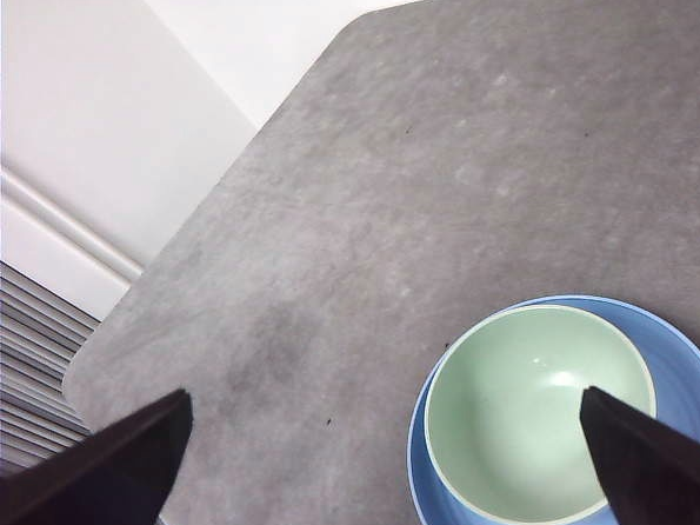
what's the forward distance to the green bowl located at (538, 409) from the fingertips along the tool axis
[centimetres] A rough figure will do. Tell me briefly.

20 cm more.

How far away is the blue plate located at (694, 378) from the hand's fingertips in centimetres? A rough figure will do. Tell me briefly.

My estimate: 27 cm.

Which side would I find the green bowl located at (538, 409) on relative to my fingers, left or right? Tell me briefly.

Going by the photo, right.

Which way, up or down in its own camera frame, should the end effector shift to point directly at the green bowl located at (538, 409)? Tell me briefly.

Nudge it down.

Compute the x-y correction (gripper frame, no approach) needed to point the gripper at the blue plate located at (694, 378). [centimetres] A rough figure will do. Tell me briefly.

Move 18 cm right and 10 cm down.

